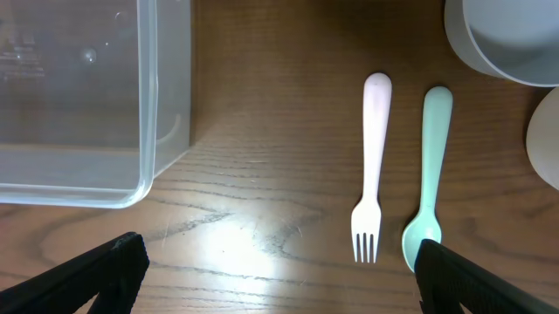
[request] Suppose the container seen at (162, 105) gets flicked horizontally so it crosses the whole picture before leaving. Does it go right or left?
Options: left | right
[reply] right
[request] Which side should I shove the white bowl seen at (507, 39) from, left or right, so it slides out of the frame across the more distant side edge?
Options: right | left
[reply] right
